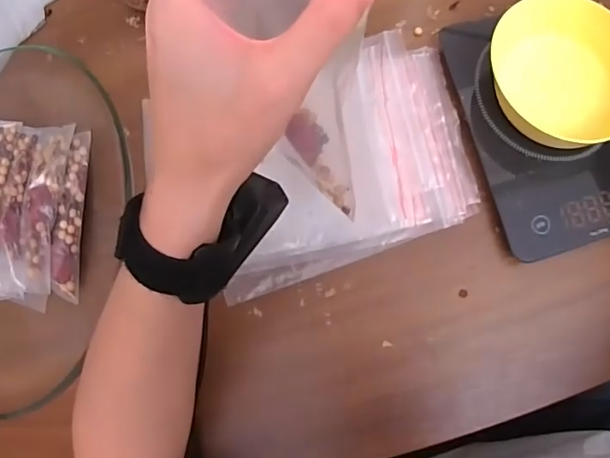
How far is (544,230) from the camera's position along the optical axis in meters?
0.340

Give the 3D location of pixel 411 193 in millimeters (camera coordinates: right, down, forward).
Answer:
(73, -24, 358)

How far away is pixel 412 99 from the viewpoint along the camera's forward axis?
1.209 feet

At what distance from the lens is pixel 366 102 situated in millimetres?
359

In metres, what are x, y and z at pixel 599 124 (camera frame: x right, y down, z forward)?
(0.211, -0.074, 0.332)

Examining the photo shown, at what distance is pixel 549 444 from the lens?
1.360 feet

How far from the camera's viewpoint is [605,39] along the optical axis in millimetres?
317

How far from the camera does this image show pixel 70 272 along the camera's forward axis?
1.217ft

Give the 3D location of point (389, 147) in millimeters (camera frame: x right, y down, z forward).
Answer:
(58, -56, 356)

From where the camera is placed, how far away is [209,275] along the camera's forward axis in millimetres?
257

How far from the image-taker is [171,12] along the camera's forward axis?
0.189 meters

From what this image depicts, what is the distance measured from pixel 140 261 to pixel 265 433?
0.570ft

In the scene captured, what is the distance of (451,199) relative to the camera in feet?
1.186
